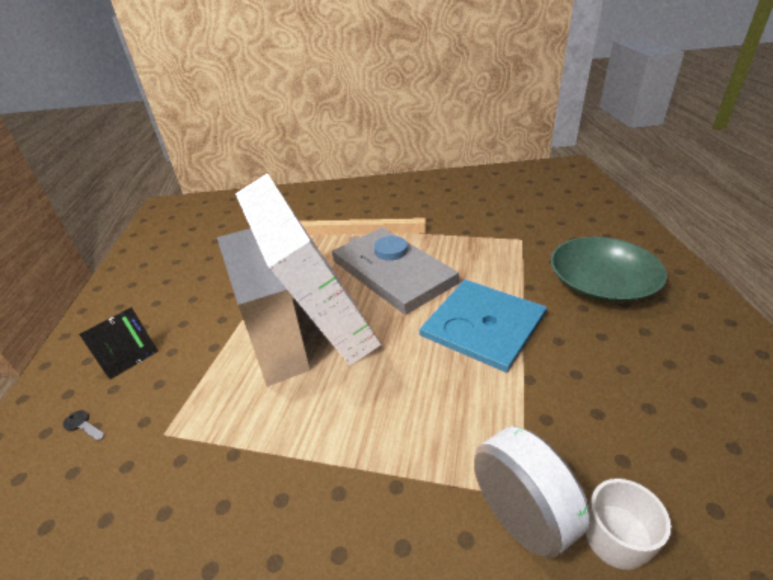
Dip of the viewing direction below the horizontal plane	38 degrees
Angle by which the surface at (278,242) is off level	20 degrees
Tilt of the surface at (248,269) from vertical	90 degrees
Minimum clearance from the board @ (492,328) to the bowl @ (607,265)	37 mm
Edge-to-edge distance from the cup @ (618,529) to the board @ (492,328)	147 mm
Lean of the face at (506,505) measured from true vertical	0 degrees
